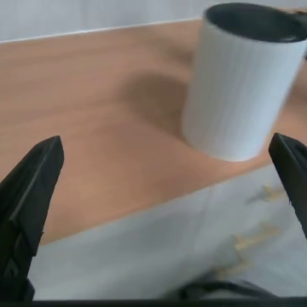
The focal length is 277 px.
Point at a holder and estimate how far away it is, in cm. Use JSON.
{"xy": [242, 94], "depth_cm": 36.0}
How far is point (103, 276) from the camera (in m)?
0.557
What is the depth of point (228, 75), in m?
0.355
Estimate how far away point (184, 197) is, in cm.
39.3
